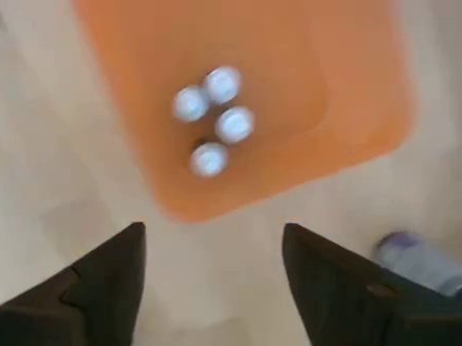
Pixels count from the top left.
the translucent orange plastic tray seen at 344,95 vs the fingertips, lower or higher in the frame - higher
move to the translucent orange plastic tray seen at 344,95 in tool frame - right by 8.8 cm, up by 3.6 cm, forward by 12.4 cm
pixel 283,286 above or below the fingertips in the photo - below
